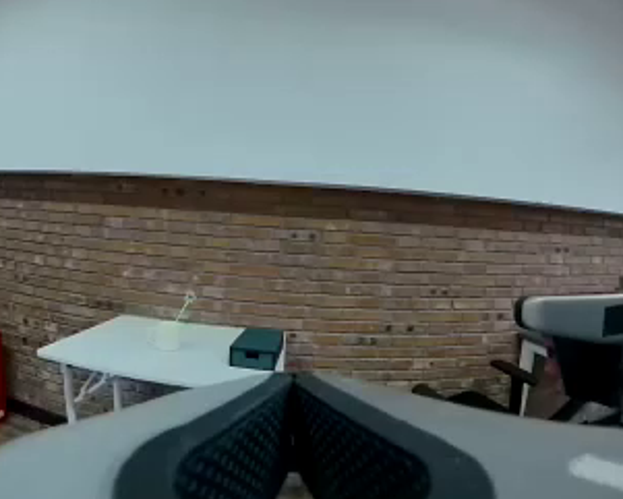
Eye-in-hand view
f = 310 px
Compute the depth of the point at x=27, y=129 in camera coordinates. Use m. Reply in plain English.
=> Depth: 1.21 m.
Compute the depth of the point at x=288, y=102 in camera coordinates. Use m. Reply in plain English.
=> Depth: 1.31 m.
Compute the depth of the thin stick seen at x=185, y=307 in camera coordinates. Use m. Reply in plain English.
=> Depth: 1.41 m.
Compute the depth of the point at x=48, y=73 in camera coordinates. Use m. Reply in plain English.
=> Depth: 1.22 m.
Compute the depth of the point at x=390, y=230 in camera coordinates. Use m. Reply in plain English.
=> Depth: 1.49 m.
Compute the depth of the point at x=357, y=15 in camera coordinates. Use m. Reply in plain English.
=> Depth: 1.32 m.
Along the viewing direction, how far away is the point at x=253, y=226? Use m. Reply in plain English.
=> Looks like 1.45 m.
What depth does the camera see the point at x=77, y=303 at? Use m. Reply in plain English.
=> Looks like 1.39 m.
